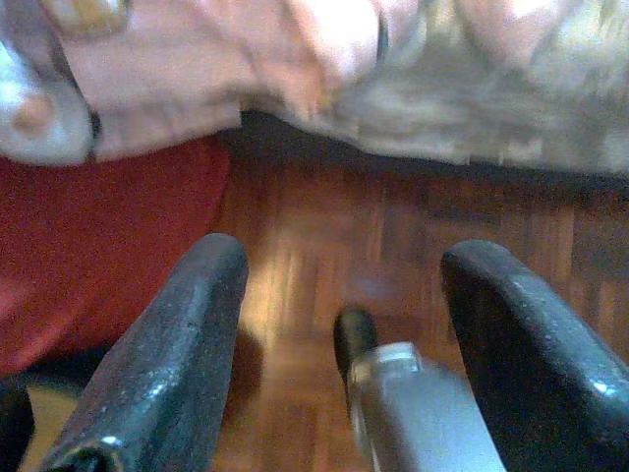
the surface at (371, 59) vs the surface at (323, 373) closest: surface at (371, 59)
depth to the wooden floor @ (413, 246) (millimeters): 671
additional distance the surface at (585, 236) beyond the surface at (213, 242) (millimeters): 576
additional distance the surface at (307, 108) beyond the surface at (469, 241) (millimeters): 214
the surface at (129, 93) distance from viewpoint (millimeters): 295
